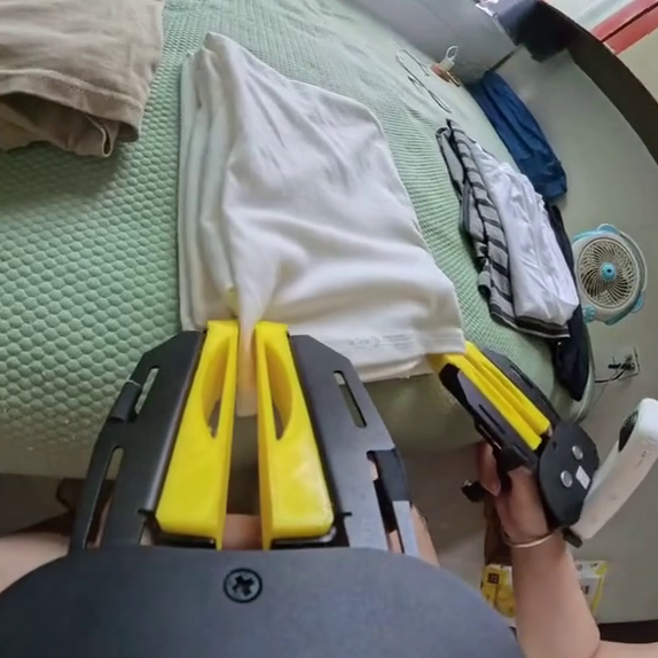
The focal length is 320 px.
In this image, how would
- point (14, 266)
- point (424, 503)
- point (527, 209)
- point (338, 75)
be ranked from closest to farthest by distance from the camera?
1. point (14, 266)
2. point (338, 75)
3. point (527, 209)
4. point (424, 503)

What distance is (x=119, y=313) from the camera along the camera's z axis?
175 mm

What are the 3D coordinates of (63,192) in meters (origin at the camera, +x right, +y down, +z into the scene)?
(-0.179, -0.101, 0.163)

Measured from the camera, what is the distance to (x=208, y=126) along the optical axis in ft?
0.75

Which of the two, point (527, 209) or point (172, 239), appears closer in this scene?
point (172, 239)

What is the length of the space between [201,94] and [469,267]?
0.45 metres

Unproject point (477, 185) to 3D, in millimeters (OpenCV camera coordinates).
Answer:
(293, -267, 563)

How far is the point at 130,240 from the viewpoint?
7.51 inches

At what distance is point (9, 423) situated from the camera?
0.13 metres

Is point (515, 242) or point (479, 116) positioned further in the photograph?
point (479, 116)

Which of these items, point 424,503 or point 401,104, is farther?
point 424,503

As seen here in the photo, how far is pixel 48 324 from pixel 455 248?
52.8 cm

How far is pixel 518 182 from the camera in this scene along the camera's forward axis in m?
0.63

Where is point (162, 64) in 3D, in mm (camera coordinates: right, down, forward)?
(-150, -276, 234)

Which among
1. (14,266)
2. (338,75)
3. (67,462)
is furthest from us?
(338,75)

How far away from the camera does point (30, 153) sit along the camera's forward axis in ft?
0.49

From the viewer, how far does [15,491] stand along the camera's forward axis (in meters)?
0.36

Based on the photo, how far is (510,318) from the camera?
522 millimetres

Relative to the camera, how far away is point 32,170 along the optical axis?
149mm

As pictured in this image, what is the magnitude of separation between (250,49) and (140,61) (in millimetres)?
234

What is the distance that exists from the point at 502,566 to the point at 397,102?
6.591ft

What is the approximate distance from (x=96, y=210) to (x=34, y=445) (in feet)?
0.56

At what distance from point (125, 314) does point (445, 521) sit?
1515mm
